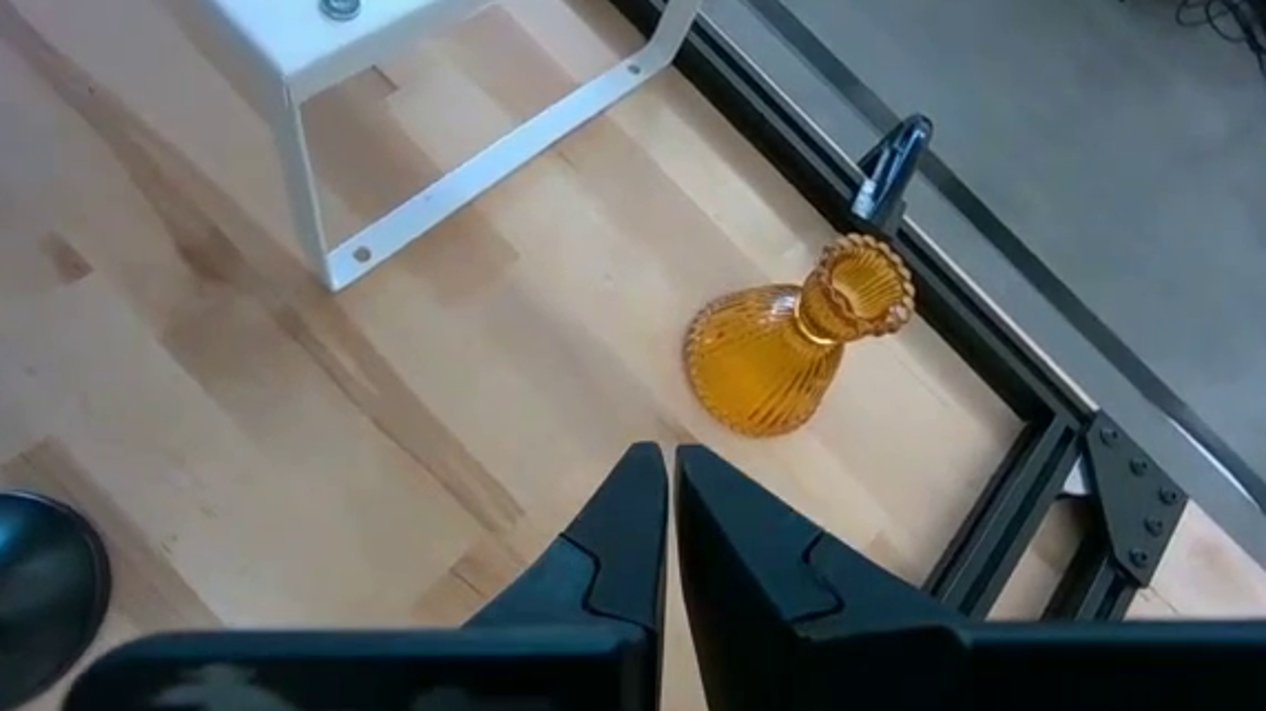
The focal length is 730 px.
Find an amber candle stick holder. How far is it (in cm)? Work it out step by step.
Location: (775, 331)
Edges: (709, 408), (879, 242)
Size in the image = √((879 - 709)² + (408 - 242)²) = 238 px
Real size ≈ 10.0 cm
Depth = focal length × real size / size in the image = 730 × 10.0 / 238 = 30.7 cm
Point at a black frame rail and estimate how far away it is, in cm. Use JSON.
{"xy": [1134, 499], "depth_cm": 33.8}
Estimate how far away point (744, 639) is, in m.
0.074
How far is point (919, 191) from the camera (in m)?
1.566
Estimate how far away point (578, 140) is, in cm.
35.1
